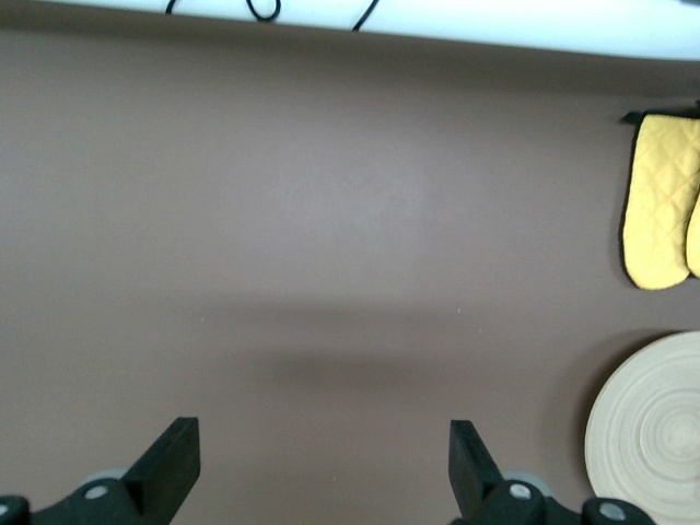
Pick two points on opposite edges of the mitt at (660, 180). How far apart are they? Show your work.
Physical size: about 23.0 cm
Opposite edges: (660, 112), (660, 289)
Size in pixels = 289 - 112 = 177 px
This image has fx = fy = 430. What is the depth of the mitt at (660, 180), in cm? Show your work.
Depth = focal length * physical size / size in pixels = 430 * 23.0 / 177 = 55.9 cm
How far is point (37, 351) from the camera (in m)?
0.556
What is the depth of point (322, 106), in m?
0.544
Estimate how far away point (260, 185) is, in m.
0.548
